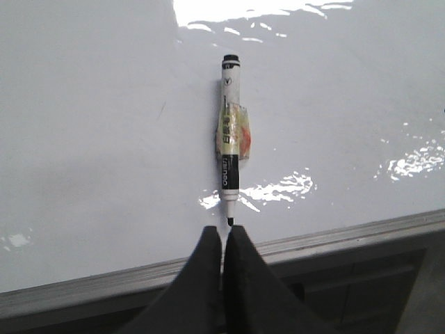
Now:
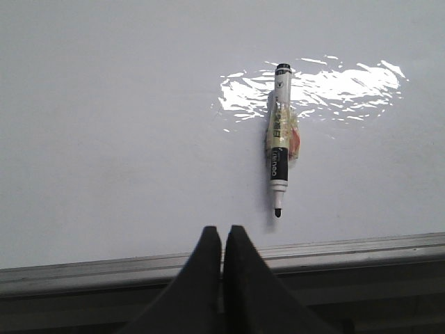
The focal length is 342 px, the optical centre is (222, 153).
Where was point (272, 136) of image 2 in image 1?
[222, 141]
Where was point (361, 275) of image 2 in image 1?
[309, 265]
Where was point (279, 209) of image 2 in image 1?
[232, 218]
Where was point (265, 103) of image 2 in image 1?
[211, 94]
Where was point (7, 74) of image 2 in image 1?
out of view
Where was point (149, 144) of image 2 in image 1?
[85, 153]
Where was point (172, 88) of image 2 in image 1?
[105, 81]
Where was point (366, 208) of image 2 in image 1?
[315, 203]
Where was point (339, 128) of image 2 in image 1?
[290, 119]
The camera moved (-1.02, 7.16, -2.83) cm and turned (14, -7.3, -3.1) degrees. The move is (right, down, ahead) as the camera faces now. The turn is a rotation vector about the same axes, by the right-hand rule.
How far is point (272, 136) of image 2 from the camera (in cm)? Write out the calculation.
Same point in image 1: (222, 141)
Lens distortion: small
Corrected for the turn = (222, 141) rotated by (-14, 7.3, 3.1) degrees = (265, 227)
Disparity in y = 227 - 136 = 91 px
Pixels from centre = 227 - 153 = 74 px
Depth = (focal length · move down - pixels from centre · move ahead) / disparity = (342 · 7.16 - 74 · (-2.83)) / 91 = (2448.72 - (-209.42)) / 91 = 2658.14 / 91 = 29.2 cm
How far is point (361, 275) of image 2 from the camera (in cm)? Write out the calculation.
Same point in image 1: (309, 265)
Lens distortion: small
Corrected for the turn = (309, 265) rotated by (-14, 7.3, 3.1) degrees = (362, 383)
Disparity in y = 383 - 275 = 108 px
Pixels from centre = 383 - 153 = 230 px
Depth = (focal length · move down - pixels from centre · move ahead) / disparity = (342 · 7.16 - 230 · (-2.83)) / 108 = (2448.72 - (-650.9)) / 108 = 3099.62 / 108 = 28.7 cm
